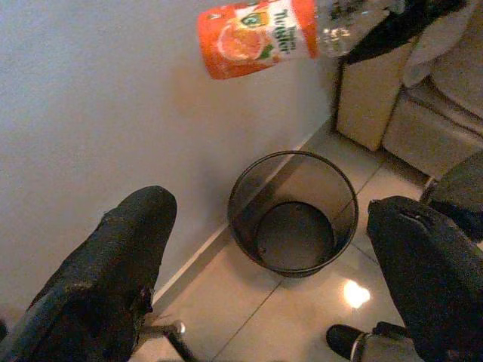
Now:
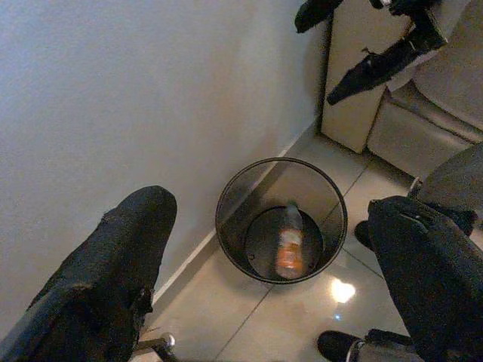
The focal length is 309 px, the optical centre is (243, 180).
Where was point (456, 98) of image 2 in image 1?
[474, 96]
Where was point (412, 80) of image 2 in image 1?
[429, 76]
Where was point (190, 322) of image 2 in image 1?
[201, 310]
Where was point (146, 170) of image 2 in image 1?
[162, 160]
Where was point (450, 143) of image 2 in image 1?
[466, 142]
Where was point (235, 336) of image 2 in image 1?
[244, 327]
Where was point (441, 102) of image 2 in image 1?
[458, 100]
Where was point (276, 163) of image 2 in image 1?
[289, 158]
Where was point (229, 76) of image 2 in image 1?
hidden
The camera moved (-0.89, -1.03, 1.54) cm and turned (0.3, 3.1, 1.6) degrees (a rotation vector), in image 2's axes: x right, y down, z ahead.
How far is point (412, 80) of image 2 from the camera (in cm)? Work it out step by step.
Same point in image 1: (429, 76)
Lens distortion: small
Corrected for the turn = (429, 76) rotated by (-0.3, -3.1, -1.6) degrees = (404, 76)
Parallax in x = 404 - 412 = -8 px, too small to triangulate
Depth by eye ≈ 63.4 cm
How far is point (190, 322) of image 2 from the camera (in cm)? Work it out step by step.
Same point in image 1: (201, 310)
Lens distortion: small
Corrected for the turn = (201, 310) rotated by (-0.3, -3.1, -1.6) degrees = (187, 314)
Parallax in y = 314 - 322 = -8 px, too small to triangulate
Depth by eye ≈ 73.2 cm
